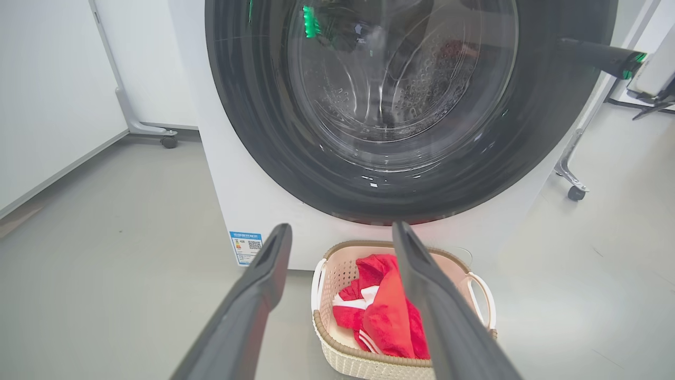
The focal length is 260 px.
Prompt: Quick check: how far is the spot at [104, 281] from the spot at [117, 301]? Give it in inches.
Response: 2.3 inches

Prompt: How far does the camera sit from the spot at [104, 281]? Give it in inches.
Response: 18.7 inches

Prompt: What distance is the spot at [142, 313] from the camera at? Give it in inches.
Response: 17.8 inches

